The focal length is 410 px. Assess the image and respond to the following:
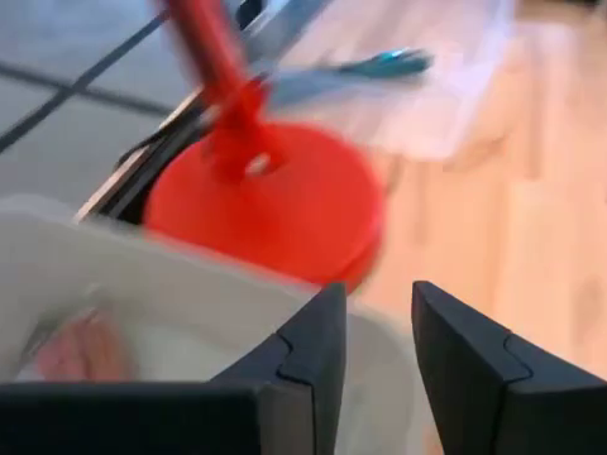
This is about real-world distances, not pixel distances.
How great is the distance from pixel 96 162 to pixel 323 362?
5.822ft

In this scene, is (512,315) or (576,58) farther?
(576,58)

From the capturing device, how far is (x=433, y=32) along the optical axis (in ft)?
1.388

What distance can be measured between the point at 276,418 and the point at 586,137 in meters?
0.368

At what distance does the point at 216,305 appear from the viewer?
0.183 metres

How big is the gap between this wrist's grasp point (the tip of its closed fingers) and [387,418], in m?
0.089

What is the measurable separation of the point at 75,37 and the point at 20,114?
2.142ft

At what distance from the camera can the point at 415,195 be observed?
28.4 centimetres

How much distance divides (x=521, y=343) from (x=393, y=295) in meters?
0.171

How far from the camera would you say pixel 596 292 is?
22.7 centimetres

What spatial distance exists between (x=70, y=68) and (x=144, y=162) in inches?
84.51

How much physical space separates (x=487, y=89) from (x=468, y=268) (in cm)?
19.9

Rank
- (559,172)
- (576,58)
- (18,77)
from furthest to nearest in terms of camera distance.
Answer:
1. (18,77)
2. (576,58)
3. (559,172)

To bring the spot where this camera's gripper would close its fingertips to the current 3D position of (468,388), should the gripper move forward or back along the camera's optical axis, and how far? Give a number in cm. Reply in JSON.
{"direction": "back", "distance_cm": 4.0}

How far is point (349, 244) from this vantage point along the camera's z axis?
0.235m

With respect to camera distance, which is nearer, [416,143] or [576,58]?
[416,143]

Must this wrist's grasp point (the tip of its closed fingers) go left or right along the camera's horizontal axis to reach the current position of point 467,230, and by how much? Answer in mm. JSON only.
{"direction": "right", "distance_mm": 87}

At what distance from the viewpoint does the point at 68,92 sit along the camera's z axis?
194.1cm

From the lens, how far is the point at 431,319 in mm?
85

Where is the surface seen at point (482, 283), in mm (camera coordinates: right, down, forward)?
(108, 34, 237)

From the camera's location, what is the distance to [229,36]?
0.617 feet

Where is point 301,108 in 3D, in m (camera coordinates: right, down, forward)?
(-0.001, -0.101, 0.348)

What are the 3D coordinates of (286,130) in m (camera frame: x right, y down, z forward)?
(-0.012, -0.069, 0.297)

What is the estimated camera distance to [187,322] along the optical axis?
0.207m

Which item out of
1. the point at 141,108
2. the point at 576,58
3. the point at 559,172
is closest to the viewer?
the point at 559,172

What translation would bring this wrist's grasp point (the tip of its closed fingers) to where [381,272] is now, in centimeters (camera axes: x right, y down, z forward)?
(2.7, 0.7, 14.0)
